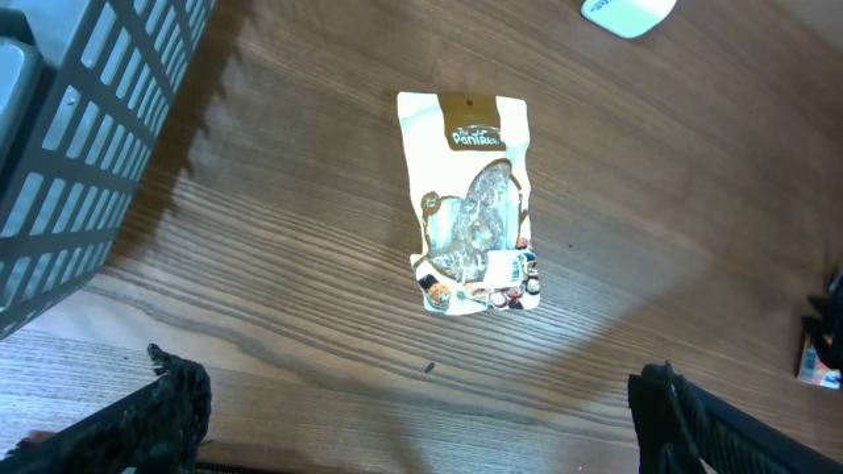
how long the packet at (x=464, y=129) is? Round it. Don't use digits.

Twenty-two centimetres

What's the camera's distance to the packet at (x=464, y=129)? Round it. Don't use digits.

Forty-three centimetres

